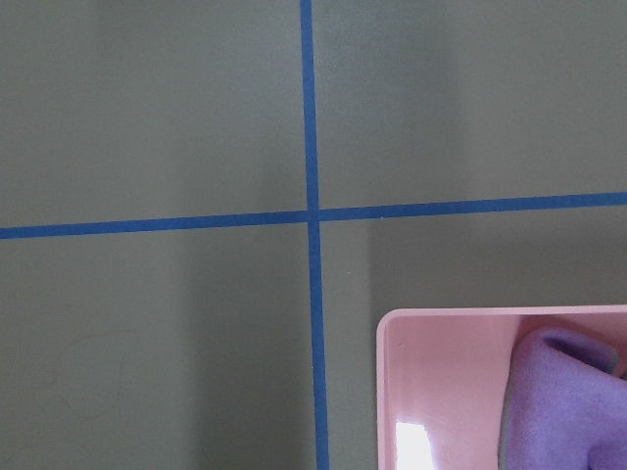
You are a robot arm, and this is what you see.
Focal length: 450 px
camera range to the spot at (305,414): 37.1 cm
depth at the spot at (132,318): 39.1 cm
camera range to the spot at (441,48): 38.5 cm
the spot at (78,42) camera range: 41.6 cm
dist the spot at (305,414) to the spot at (421,226): 18.2 cm
distance between the spot at (441,48) and the spot at (78,42): 32.7 cm
depth of the spot at (448,73): 38.3 cm
